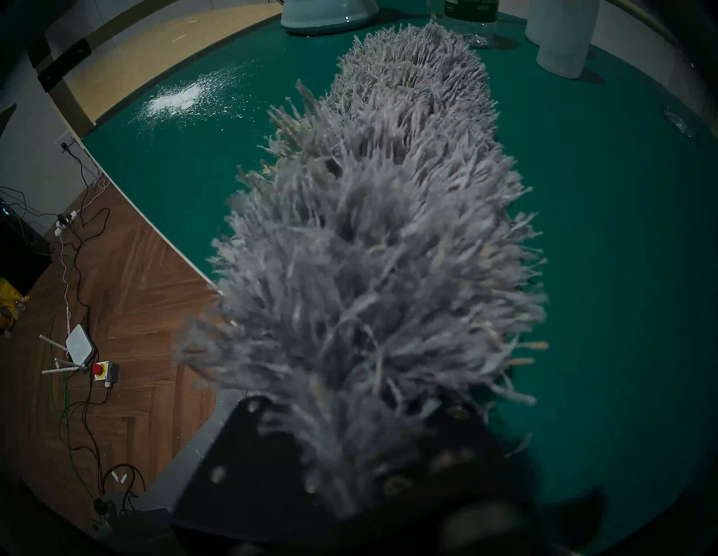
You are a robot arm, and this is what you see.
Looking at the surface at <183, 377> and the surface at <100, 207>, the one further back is the surface at <100, 207>.
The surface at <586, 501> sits 7.9cm from the camera.
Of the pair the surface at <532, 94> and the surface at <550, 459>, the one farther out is the surface at <532, 94>.
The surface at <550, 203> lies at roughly 15.0cm from the camera.
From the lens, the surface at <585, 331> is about 11.3cm away.
